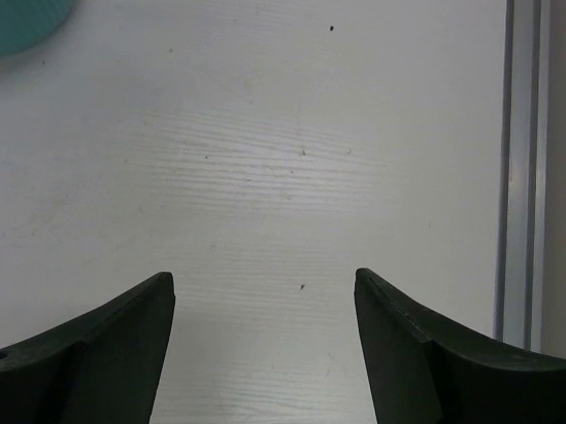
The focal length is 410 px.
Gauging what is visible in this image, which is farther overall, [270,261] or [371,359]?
[270,261]

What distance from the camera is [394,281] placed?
325 mm

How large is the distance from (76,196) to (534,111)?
0.392 m

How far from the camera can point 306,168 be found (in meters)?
0.317

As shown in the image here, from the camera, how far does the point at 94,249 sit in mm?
280

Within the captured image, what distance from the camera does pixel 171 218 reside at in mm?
293

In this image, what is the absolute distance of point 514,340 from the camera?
0.349 metres

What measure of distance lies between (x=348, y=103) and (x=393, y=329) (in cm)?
26.0

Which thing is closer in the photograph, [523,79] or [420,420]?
[420,420]

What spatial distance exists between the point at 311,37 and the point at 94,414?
0.310 metres

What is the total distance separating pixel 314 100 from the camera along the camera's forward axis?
1.059 ft

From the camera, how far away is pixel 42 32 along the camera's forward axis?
263mm

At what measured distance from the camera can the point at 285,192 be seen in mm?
312

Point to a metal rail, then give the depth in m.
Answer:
[520, 151], 0.365 m

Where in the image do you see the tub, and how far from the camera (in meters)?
(8,12), 0.228 meters

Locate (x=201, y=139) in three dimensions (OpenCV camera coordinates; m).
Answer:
(-0.060, -0.053, 0.302)

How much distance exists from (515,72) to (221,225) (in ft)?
0.976

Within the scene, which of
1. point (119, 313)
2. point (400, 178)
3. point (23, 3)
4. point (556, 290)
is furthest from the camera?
point (556, 290)

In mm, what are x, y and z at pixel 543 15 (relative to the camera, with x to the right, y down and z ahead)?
(242, -182, 384)
